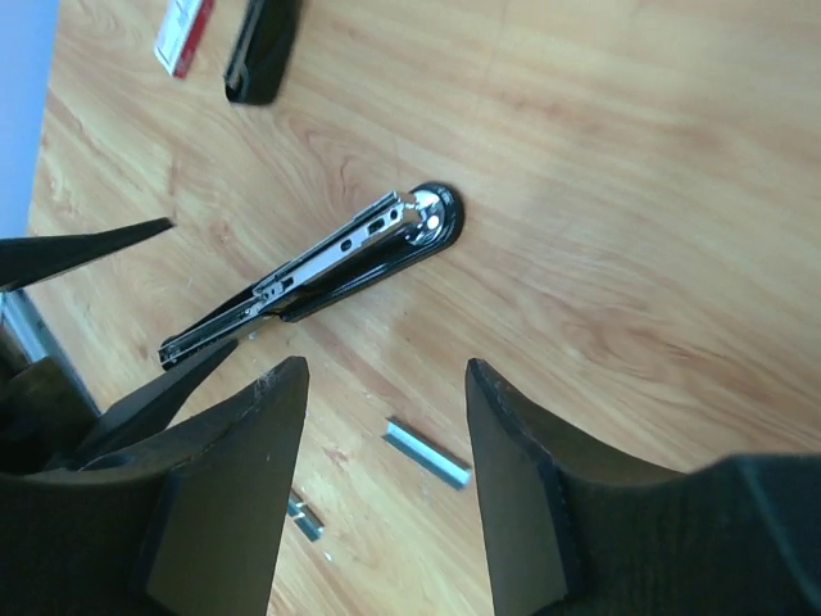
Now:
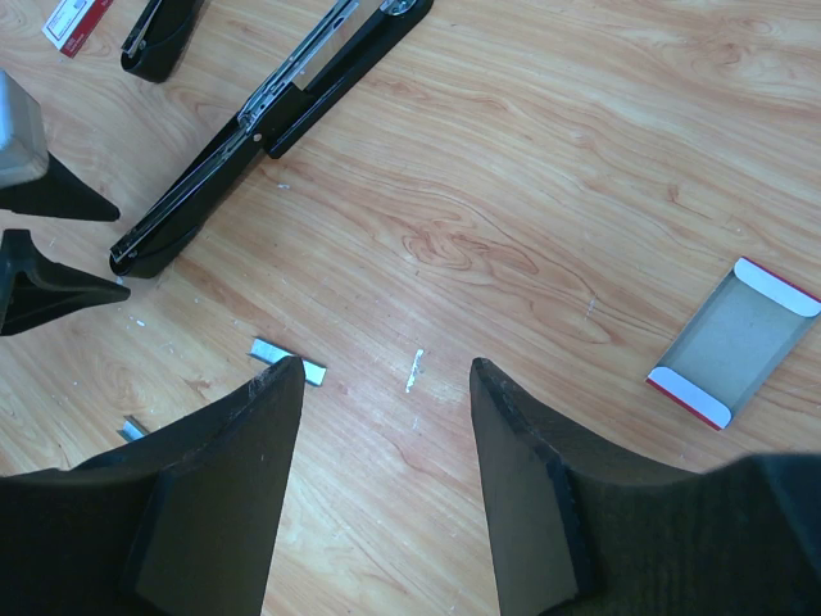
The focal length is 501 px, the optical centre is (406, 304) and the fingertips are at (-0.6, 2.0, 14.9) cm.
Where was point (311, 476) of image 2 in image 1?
[459, 582]
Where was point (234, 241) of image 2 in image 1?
[360, 303]
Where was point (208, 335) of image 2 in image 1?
[341, 405]
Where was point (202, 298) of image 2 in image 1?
[332, 363]
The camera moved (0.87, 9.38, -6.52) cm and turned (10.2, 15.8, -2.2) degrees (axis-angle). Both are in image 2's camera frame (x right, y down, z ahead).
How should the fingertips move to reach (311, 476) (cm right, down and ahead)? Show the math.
Match in image 1: (459, 582)
Lens distortion: small
Without the rotation = (459, 582) rotated by (-10.2, -15.8, 2.2) degrees = (303, 717)
Disparity in y = 717 - 476 = 241 px
Pixels from centre = 717 - 304 = 413 px
Depth = (focal length · move down - pixels from centre · move ahead) / disparity = (501 · 9.38 - 413 · (-6.52)) / 241 = (4699.38 - (-2692.76)) / 241 = 7392.14 / 241 = 30.7 cm
Right of the camera = (x - centre x) · depth / focal length = (311 - 406) · 30.7 / 501 = -5.8 cm
Down from the camera = (y - centre y) · depth / focal length = (476 - 304) · 30.7 / 501 = 10.5 cm
Offset = (right, down, depth) - fingertips = (-5.8, 10.5, 30.7) - (-0.6, 2.0, 14.9) = (-5.2, 8.5, 15.8) cm
Between the fingers? no
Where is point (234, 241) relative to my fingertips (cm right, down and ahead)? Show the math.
Match in image 1: (360, 303)
Lens distortion: small
Without the rotation = (360, 303) rotated by (-10.2, -15.8, 2.2) degrees = (209, 392)
Disparity in y = 392 - 241 = 151 px
Pixels from centre = 392 - 304 = 88 px
Depth = (focal length · move down - pixels from centre · move ahead) / disparity = (501 · 9.38 - 88 · (-6.52)) / 151 = (4699.38 - (-573.76)) / 151 = 5273.14 / 151 = 34.9 cm
Right of the camera = (x - centre x) · depth / focal length = (234 - 406) · 34.9 / 501 = -12.0 cm
Down from the camera = (y - centre y) · depth / focal length = (241 - 304) · 34.9 / 501 = -4.4 cm
Offset = (right, down, depth) - fingertips = (-12.0, -4.4, 34.9) - (-0.6, 2.0, 14.9) = (-11.4, -6.4, 20.0) cm
Between the fingers? no
